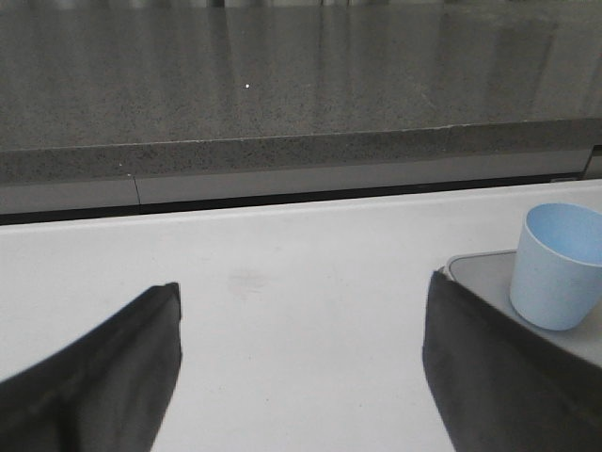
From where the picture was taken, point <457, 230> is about 54 cm away.
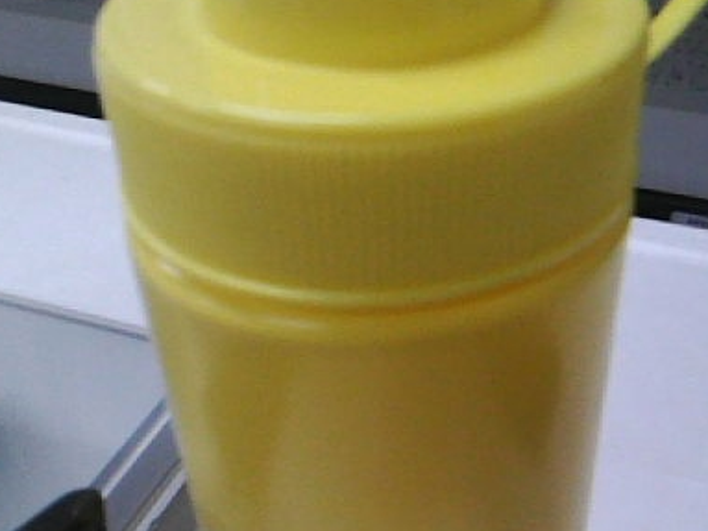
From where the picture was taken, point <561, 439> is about 12 cm away.
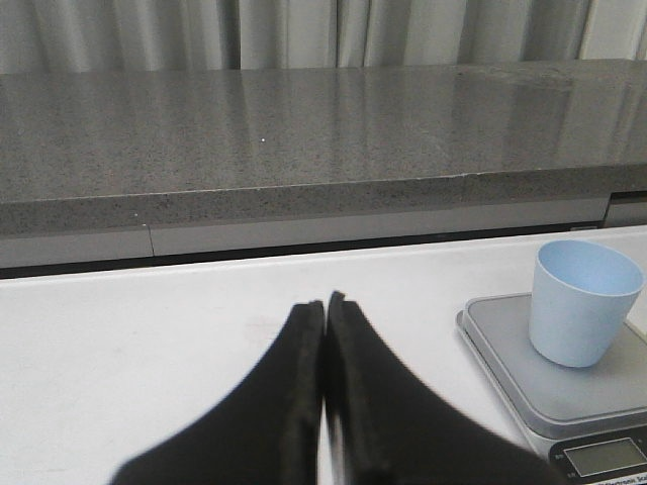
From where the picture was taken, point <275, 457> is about 6 cm away.
